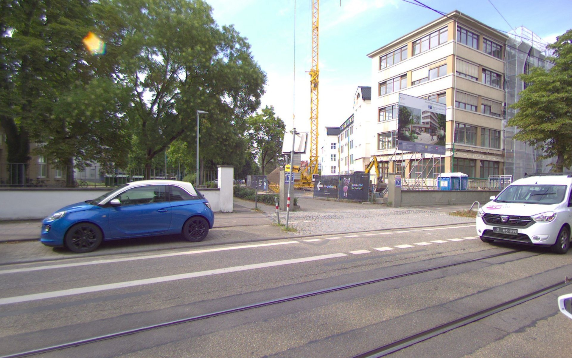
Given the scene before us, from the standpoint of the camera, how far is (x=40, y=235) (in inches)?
232

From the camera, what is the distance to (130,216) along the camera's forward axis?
6548mm

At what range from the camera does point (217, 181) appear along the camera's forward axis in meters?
12.5

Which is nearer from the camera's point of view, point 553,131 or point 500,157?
point 553,131

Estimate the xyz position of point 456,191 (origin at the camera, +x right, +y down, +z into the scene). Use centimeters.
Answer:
(1204, 70, 2094)

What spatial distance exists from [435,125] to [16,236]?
72.9 ft

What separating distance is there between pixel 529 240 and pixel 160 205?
9467 millimetres

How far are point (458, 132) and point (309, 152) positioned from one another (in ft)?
73.5

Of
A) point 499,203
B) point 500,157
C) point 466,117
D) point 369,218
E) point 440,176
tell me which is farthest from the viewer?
point 500,157

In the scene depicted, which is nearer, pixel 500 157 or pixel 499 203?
pixel 499 203

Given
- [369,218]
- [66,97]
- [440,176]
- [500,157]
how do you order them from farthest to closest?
[500,157]
[440,176]
[66,97]
[369,218]

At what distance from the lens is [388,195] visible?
17775 millimetres

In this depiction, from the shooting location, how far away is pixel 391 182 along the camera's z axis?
57.8ft

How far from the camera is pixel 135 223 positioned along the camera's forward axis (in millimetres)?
6649

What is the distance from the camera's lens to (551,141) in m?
19.4

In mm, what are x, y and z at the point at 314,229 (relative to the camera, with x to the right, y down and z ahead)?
(830, 1454, 9197)

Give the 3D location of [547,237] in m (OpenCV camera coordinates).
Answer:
(5.98, 1.24, 6.75)

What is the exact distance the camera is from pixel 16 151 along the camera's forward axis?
17.5 metres

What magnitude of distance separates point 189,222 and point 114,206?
1681 millimetres

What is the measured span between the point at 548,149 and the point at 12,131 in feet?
114

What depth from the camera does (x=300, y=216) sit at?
11415 mm

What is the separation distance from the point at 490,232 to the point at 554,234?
1440 mm
